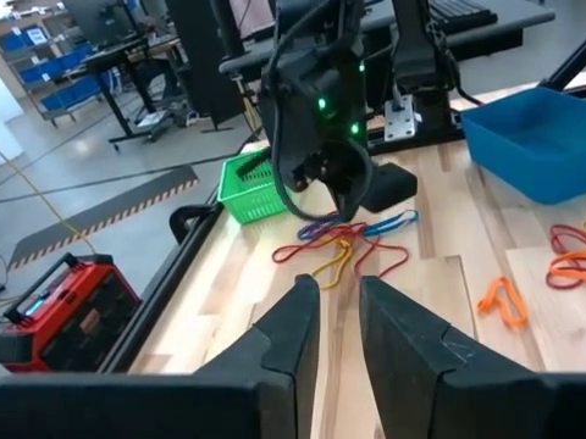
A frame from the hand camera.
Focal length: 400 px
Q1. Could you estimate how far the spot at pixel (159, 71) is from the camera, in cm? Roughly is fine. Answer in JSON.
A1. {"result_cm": 468}

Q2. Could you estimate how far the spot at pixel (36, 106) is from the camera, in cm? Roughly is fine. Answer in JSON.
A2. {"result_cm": 544}

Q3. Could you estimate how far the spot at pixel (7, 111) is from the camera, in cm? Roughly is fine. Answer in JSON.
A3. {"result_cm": 526}

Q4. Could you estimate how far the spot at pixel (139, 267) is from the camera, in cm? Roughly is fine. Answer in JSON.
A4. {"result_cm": 226}

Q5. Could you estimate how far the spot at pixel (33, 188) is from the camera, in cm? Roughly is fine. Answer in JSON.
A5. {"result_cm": 398}

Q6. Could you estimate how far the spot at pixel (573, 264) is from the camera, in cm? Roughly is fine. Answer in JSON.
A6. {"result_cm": 36}

